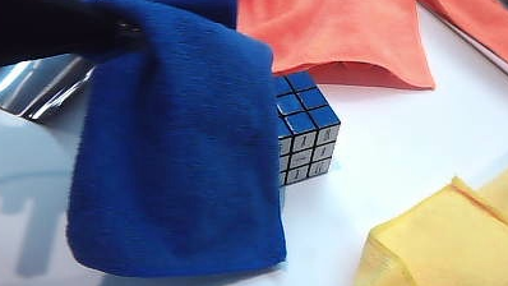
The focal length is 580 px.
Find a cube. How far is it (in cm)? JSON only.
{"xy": [309, 123], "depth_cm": 40.0}
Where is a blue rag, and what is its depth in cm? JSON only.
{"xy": [175, 190], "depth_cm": 32.4}
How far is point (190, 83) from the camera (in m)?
0.30
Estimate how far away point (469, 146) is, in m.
0.48
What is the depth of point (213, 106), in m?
0.31
